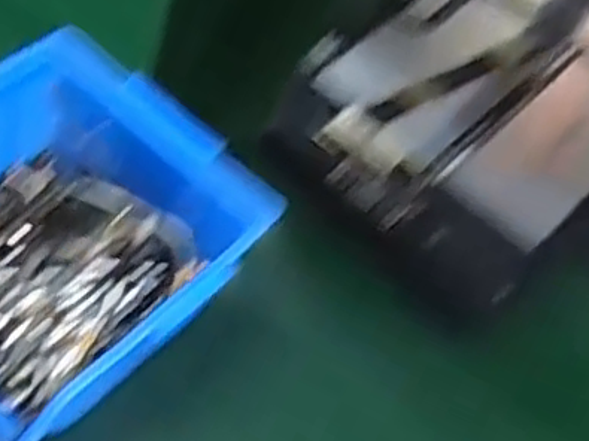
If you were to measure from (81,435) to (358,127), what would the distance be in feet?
0.671

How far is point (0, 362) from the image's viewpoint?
0.316 metres

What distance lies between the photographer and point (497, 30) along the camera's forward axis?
522 mm

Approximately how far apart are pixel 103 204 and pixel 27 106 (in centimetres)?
5.3

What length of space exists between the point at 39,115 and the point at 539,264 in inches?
9.43

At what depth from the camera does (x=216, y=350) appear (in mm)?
374

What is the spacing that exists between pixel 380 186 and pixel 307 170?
0.034 metres

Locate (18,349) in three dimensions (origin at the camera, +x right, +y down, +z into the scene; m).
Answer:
(-0.106, 0.050, 0.322)

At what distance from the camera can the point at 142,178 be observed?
37.2cm

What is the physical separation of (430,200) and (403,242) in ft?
0.079

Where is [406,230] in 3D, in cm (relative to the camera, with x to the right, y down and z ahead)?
(4.7, 0.5, 41.9)

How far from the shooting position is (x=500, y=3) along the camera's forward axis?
0.541 meters

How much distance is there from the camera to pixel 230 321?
14.96 inches

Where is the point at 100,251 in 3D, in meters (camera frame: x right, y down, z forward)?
(-0.080, 0.012, 0.357)

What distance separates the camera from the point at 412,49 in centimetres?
49.7

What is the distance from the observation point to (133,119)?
1.175ft

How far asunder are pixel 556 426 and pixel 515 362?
0.033m

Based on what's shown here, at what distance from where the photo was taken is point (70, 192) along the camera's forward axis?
1.218 ft

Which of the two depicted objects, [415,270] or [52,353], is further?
[415,270]
